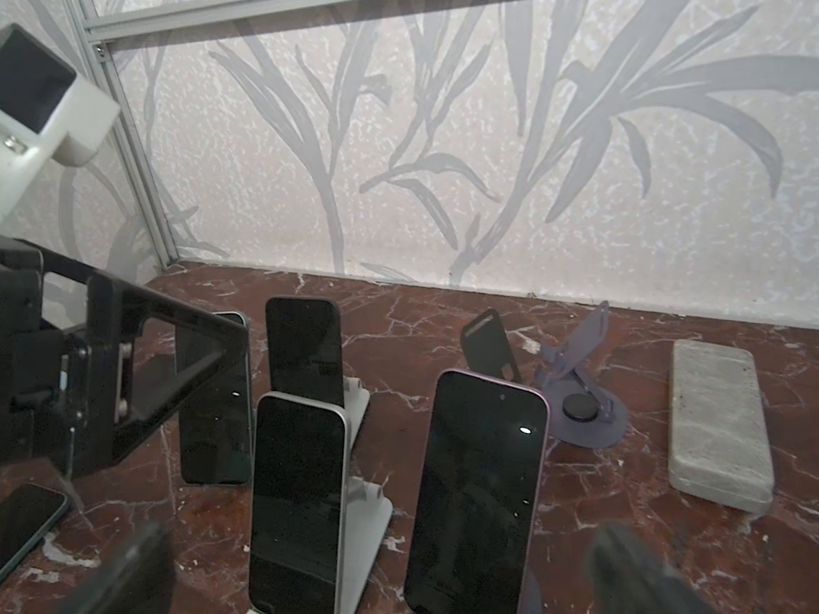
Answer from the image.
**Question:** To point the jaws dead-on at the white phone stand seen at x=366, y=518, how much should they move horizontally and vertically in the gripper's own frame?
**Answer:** 1.1 centimetres to the left; 25.8 centimetres down

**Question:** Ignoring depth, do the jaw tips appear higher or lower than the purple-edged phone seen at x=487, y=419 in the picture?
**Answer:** lower

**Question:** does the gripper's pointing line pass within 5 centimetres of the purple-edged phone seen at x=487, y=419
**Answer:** nope

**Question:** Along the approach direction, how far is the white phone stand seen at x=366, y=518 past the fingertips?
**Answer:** 20.4 centimetres

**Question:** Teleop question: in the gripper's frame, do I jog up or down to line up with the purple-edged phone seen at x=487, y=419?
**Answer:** down

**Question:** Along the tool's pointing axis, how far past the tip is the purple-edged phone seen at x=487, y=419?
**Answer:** 15.6 centimetres

